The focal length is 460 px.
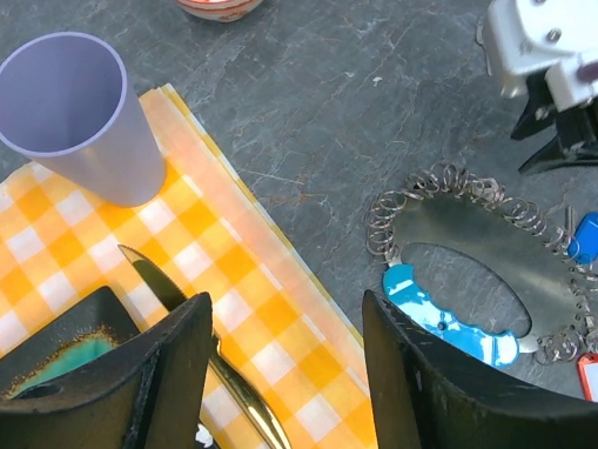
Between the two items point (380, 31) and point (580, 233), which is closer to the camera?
point (580, 233)

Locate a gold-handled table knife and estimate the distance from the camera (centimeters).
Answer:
(237,393), 34.0 centimeters

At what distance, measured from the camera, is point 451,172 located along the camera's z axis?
397 mm

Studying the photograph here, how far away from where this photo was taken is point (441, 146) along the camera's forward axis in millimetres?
405

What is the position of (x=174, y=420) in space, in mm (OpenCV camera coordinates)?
(-28, 44, 101)

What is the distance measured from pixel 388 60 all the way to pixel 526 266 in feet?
0.72

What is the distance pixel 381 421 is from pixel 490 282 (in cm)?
28.4

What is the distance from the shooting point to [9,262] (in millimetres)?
376

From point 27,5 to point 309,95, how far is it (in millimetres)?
304

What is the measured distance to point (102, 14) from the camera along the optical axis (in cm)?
45.6

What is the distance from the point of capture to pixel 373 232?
38.2 cm

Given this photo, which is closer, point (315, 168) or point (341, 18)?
point (315, 168)

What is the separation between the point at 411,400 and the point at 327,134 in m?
0.34

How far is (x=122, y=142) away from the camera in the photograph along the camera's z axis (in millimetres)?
295

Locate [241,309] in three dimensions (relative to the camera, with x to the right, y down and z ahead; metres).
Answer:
(-0.045, 0.067, 0.361)

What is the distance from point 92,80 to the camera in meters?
0.32

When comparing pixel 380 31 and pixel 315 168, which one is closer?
pixel 315 168

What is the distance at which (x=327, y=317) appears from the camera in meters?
0.36

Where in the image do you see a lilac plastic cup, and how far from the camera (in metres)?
(73, 111), 0.336 metres
